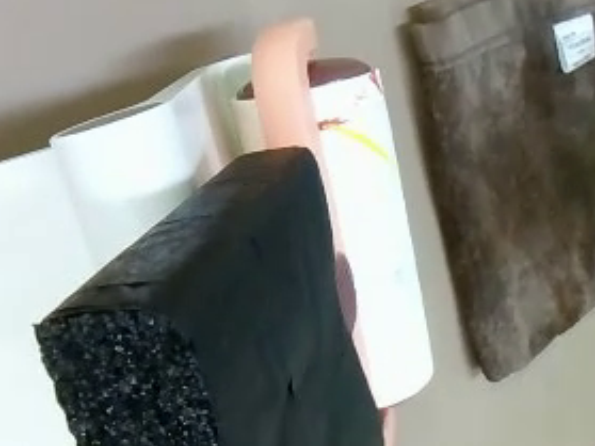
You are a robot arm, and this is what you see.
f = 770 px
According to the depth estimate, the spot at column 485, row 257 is 32.1 cm from the camera.
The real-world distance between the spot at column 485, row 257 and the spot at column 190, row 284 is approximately 24.6 cm.
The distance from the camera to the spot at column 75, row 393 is 9.1 cm.
